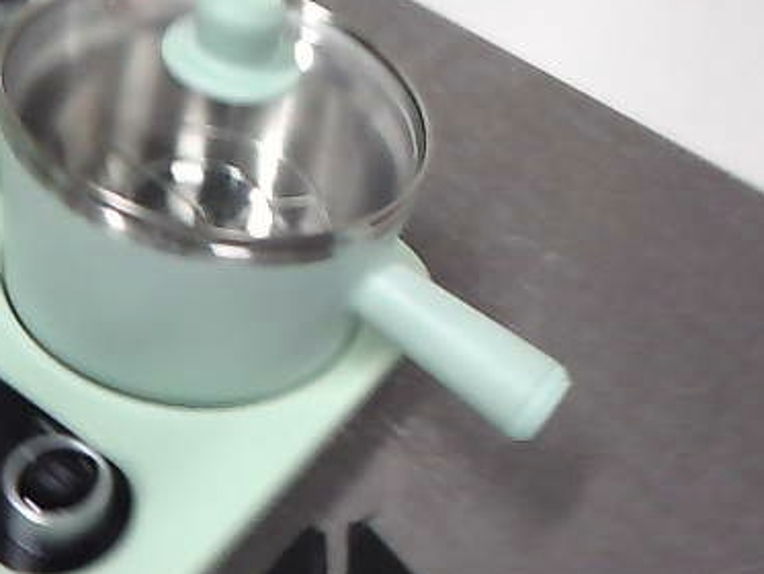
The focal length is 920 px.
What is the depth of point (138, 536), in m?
0.312
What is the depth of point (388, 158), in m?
0.363
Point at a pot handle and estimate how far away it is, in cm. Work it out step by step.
Position in the image: (463, 353)
Edges: (369, 274), (551, 413)
Span in the image = sqrt((551 - 369)^2 + (413 - 274)^2) = 229 px
Actual span: about 8.1 cm
Distance from the camera = focal length * actual span / span in the image = 920 * 8.1 / 229 = 32.5 cm
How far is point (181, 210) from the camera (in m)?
0.376
